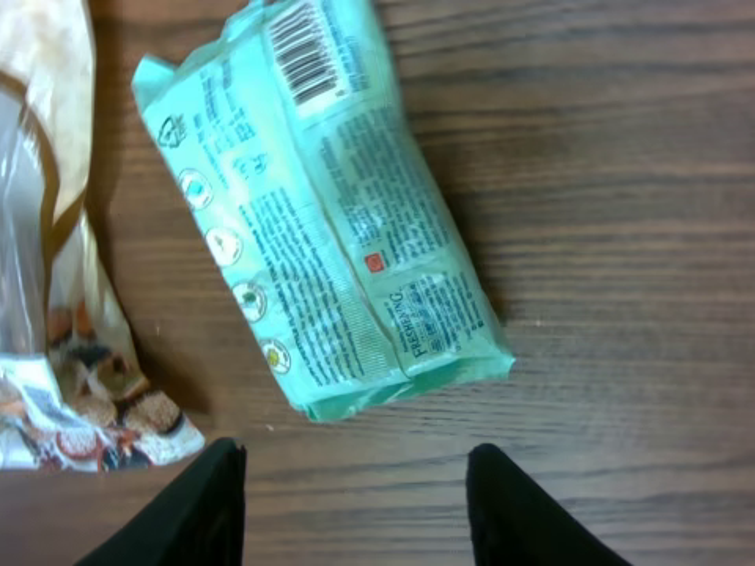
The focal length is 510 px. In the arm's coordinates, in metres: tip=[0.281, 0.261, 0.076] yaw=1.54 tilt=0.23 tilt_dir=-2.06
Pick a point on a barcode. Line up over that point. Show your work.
Barcode: at (299, 40)
Where the gripper would land: (411, 339)
Gap right in the image ≈ -0.031 m
Gap up in the image ≈ 0.080 m
Image right, in the arm's axes = (cos(yaw), sin(yaw)) = (cos(1.54), sin(1.54)) = (0.031, 1.000)
Image up, in the arm's axes = (-sin(yaw), cos(yaw)) = (-1.000, 0.031)
Move = gap right × image right + gap up × image up = -0.031 × (0.031, 1.000) + 0.080 × (-1.000, 0.031) = (-0.081, -0.029) m
New position = tip + move = (0.281, 0.261) + (-0.081, -0.029) = (0.200, 0.232) m
Length of the move = √((-0.081)² + (-0.029)²) = 0.086 m
Lined up already (within 0.02 m)? 0.086 ≥ 0.02, so no
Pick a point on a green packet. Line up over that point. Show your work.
Green packet: at (274, 117)
Where the gripper would land: (411, 339)
Gap right in the image ≈ -0.039 m
Gap up in the image ≈ 0.061 m
Image right, in the arm's axes = (cos(yaw), sin(yaw)) = (cos(1.54), sin(1.54)) = (0.031, 1.000)
Image up, in the arm's axes = (-sin(yaw), cos(yaw)) = (-1.000, 0.031)
Move = gap right × image right + gap up × image up = -0.039 × (0.031, 1.000) + 0.061 × (-1.000, 0.031) = (-0.062, -0.037) m
New position = tip + move = (0.281, 0.261) + (-0.062, -0.037) = (0.219, 0.224) m
Length of the move = √((-0.062)² + (-0.037)²) = 0.072 m
Lined up already (within 0.02 m)? 0.072 ≥ 0.02, so no
